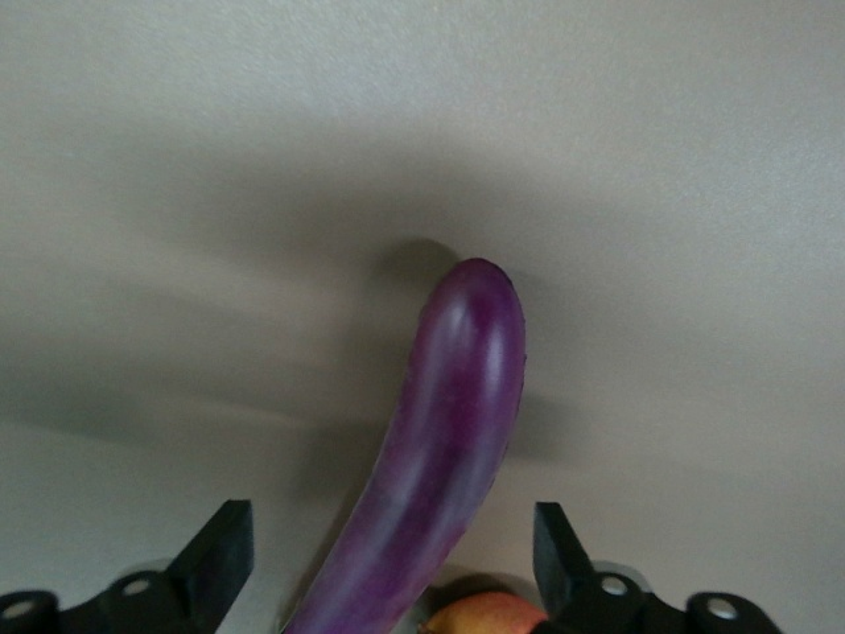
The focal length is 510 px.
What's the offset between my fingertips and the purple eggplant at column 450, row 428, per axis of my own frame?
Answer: It's 18 millimeters right, 32 millimeters up and 10 millimeters back.
